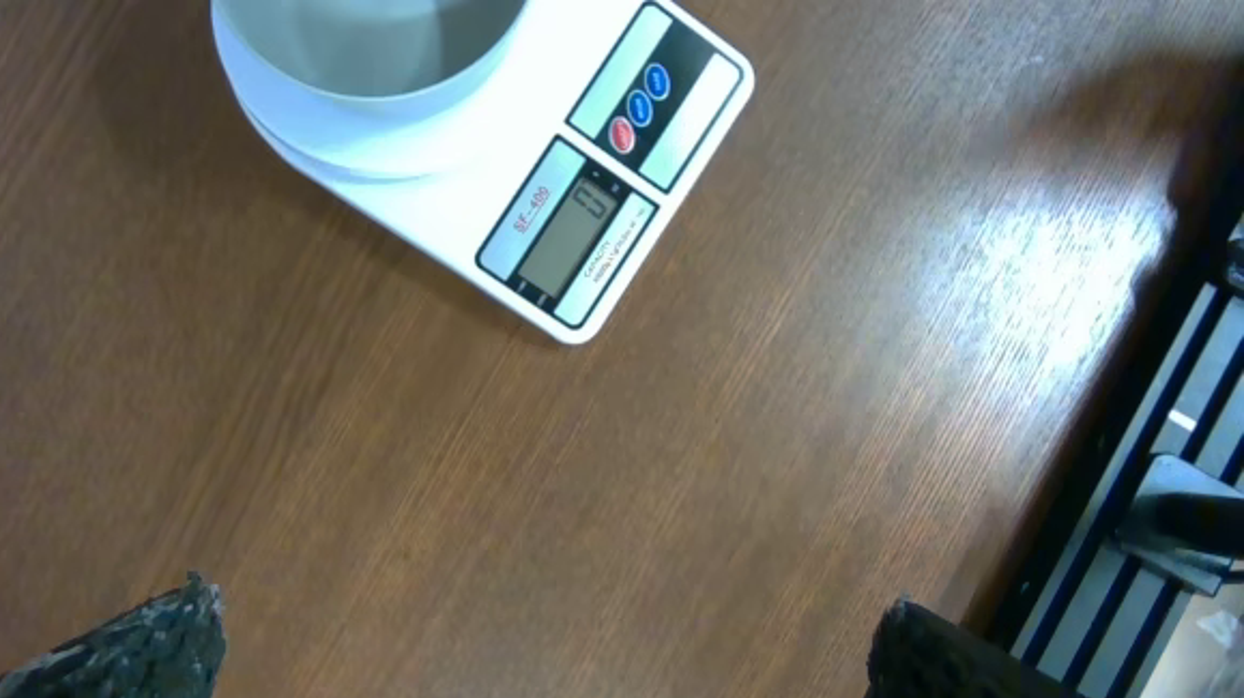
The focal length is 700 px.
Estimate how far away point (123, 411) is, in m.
0.318
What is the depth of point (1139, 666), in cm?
30.8
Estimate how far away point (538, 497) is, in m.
0.320
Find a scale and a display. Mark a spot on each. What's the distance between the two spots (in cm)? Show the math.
Scale: at (529, 181), depth ≈ 30.4 cm
Display: at (579, 224), depth ≈ 30.7 cm
Gap across the image ≈ 2.8 cm
Depth gap = 30.7 - 30.4 = 0.3 cm
Total distance = sqrt(gap across the image^2 + depth gap^2) = sqrt(2.8^2 + 0.3^2) = 2.8 cm
